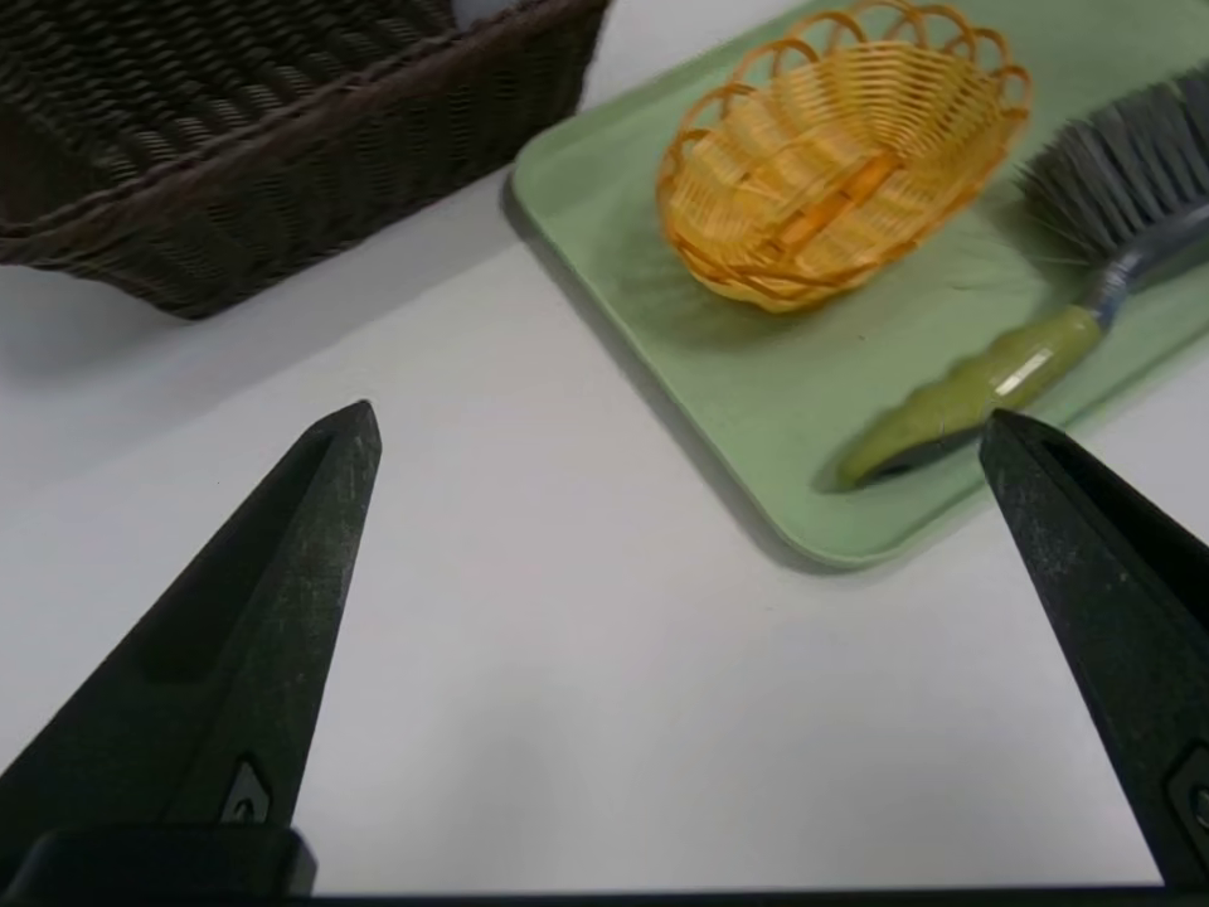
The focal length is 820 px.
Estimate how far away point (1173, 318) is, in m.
0.344
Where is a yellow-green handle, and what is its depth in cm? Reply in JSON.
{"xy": [1000, 379], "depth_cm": 30.5}
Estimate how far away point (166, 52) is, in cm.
41.7
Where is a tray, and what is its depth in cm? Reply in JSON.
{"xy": [781, 382], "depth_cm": 34.4}
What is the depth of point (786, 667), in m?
0.293
